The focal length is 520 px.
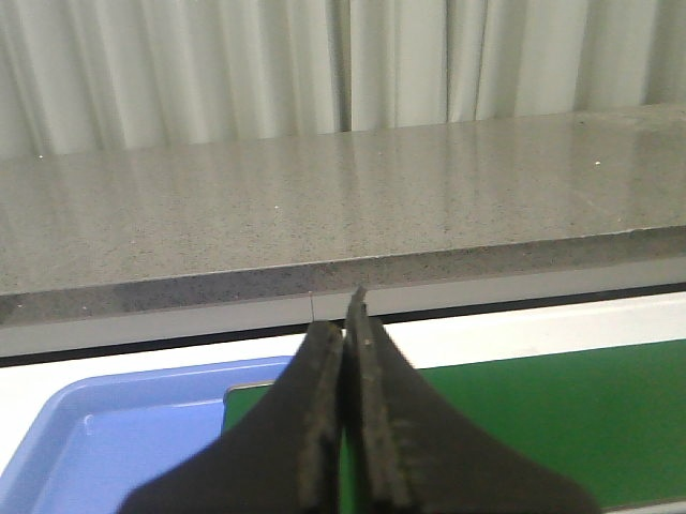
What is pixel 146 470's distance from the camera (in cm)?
46.5

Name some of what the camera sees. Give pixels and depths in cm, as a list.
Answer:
- blue tray [119, 429]: 51.4 cm

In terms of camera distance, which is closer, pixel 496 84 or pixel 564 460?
pixel 564 460

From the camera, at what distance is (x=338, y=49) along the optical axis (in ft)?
3.690

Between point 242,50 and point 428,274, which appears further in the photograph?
point 242,50

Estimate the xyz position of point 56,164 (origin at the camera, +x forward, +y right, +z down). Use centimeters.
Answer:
(111.0, -60.3, -14.4)

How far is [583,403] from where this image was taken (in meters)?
0.406

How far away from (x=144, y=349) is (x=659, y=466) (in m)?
0.536

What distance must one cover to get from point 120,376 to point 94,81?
81.4 centimetres

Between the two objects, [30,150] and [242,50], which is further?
[30,150]

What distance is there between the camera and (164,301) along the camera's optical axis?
608mm

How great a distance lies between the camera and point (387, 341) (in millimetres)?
104

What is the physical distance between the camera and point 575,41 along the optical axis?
1.134 metres

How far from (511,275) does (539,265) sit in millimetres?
34

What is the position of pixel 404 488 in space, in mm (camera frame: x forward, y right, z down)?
(61, 7, 30)

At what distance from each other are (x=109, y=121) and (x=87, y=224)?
1.584 ft

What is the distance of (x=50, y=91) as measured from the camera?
1.105 meters

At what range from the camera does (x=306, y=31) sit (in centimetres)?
110.0
